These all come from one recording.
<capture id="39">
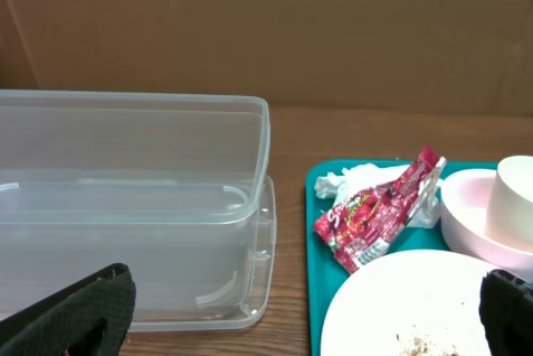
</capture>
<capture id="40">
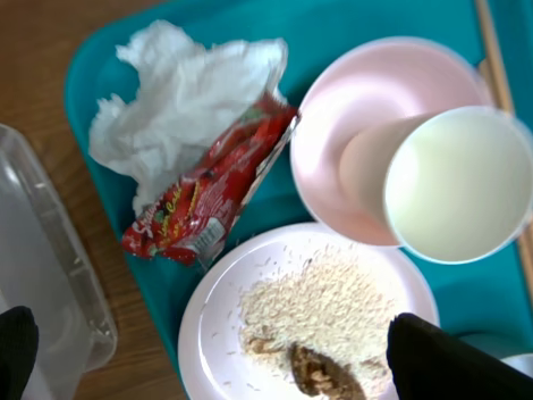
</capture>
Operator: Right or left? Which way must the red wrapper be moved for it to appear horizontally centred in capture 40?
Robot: right
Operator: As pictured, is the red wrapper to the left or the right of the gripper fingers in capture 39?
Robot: right
